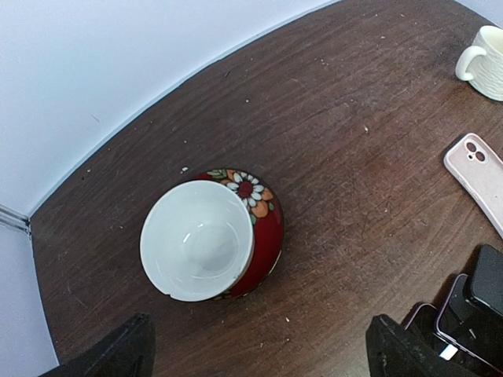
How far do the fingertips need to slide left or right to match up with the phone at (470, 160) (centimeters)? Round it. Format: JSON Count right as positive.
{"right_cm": 27}
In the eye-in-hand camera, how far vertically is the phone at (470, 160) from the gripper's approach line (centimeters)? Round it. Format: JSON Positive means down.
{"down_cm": -2}
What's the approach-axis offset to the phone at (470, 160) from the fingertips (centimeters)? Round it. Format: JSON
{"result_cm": 20}
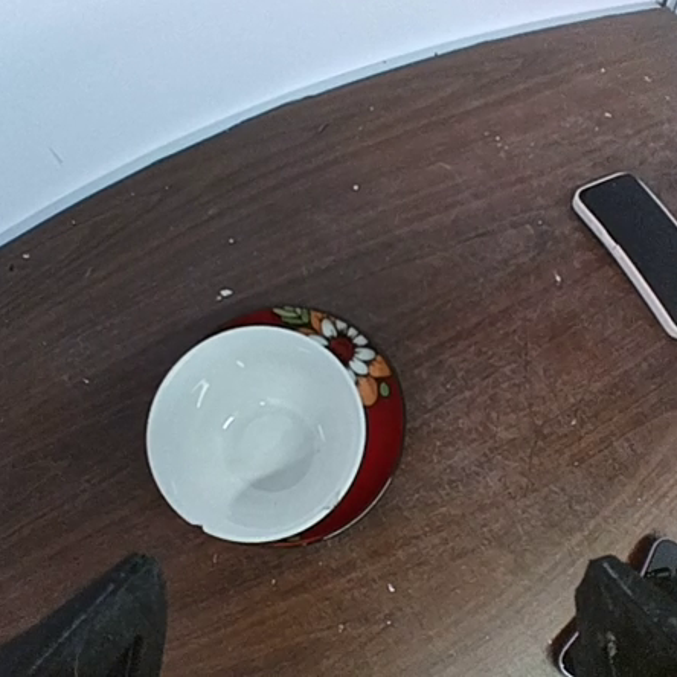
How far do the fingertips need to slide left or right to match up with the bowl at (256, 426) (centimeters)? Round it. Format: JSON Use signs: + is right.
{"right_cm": -7}
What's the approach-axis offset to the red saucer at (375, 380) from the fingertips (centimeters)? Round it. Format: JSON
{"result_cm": 22}
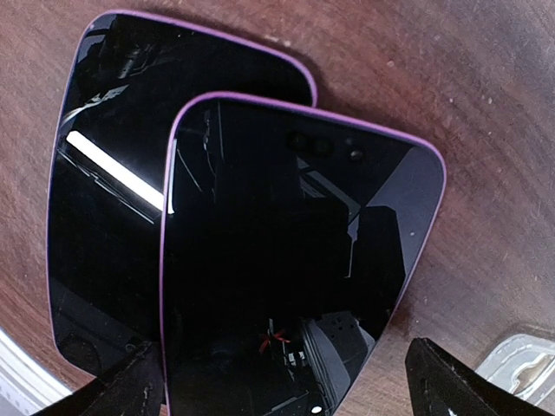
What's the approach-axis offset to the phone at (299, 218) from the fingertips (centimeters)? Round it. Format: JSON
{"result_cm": 1}
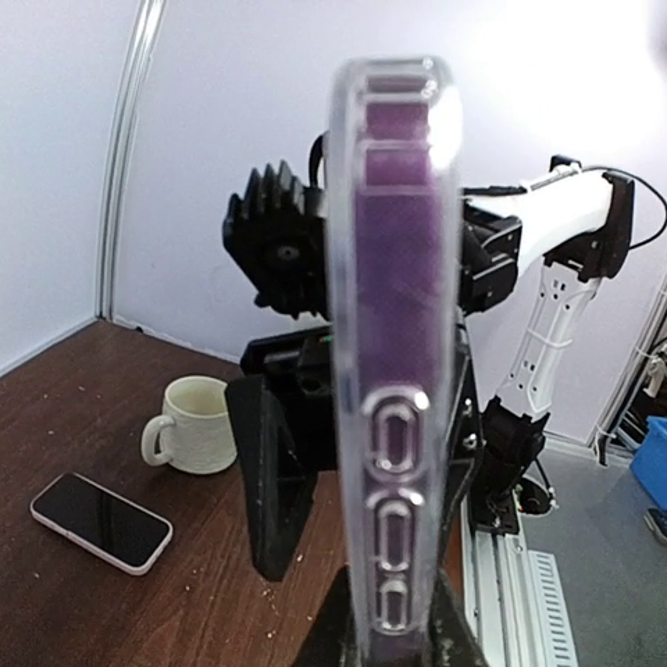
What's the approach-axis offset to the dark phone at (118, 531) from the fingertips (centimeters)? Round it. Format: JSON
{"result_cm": 22}
